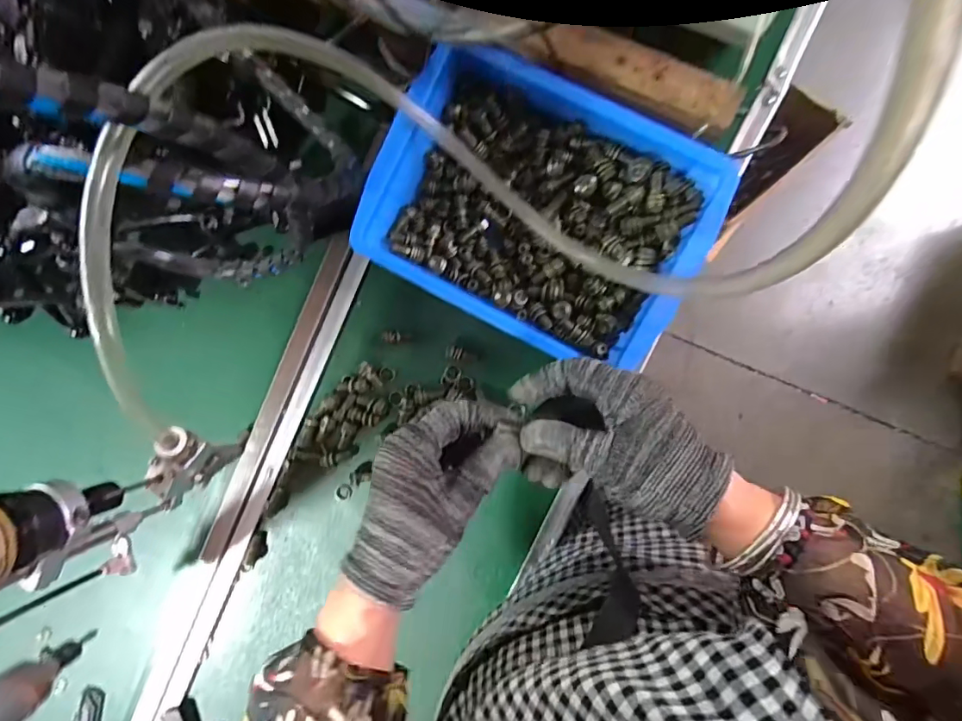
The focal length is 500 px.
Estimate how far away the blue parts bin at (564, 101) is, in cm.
41.4
